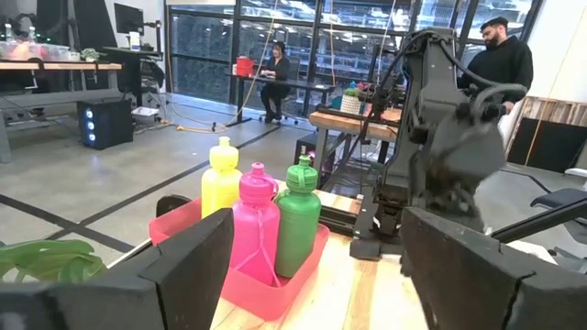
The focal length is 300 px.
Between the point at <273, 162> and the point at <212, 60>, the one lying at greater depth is the point at <212, 60>.
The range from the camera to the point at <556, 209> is 1.6 feet.
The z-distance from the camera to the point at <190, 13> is 16.1 feet.
